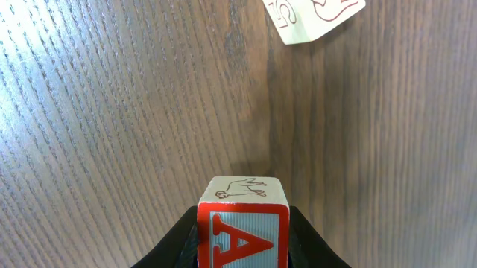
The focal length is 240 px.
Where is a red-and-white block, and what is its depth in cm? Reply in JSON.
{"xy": [242, 209], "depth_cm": 7.6}
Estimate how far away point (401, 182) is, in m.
0.184
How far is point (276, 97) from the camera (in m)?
0.134
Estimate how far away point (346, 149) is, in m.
0.159
